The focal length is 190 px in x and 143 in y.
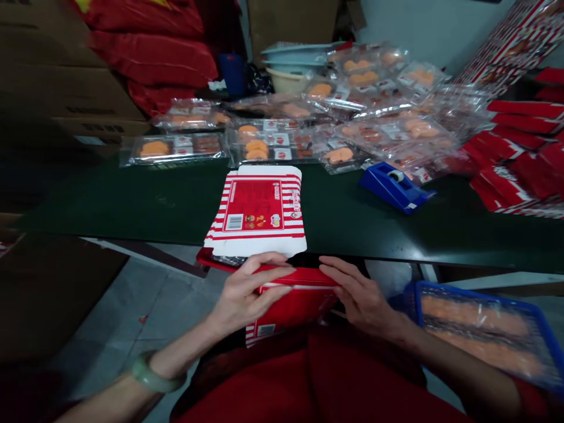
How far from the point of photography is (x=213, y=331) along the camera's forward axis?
0.22 m

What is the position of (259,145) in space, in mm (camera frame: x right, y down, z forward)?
(-55, -222, 491)

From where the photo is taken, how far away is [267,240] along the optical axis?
1.032 feet

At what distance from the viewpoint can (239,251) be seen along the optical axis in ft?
0.98

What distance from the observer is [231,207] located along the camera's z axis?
0.37 meters

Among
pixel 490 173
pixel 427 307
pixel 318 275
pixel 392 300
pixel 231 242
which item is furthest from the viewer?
pixel 392 300

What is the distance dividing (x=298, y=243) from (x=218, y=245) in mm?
127

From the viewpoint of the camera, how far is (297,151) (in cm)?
47.6

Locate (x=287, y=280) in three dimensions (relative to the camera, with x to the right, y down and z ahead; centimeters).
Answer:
(0.7, 11.0, 22.5)

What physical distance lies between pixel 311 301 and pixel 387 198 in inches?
11.96

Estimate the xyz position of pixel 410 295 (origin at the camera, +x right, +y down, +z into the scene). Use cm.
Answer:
(54.0, 46.8, 71.2)

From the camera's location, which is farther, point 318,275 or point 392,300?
point 392,300

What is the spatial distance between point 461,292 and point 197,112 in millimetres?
1296

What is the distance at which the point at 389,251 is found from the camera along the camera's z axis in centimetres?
31.0

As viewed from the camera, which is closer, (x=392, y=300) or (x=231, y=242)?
(x=231, y=242)

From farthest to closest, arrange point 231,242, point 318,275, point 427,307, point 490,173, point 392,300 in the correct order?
1. point 392,300
2. point 427,307
3. point 490,173
4. point 231,242
5. point 318,275

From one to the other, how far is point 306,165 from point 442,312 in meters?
0.90

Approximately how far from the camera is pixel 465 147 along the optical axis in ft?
1.53

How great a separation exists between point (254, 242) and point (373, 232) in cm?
21.9

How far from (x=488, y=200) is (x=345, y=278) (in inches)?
18.31

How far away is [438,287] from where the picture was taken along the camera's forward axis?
68.3 centimetres

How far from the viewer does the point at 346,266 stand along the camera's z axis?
23.3 cm

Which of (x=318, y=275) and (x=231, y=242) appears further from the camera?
(x=231, y=242)
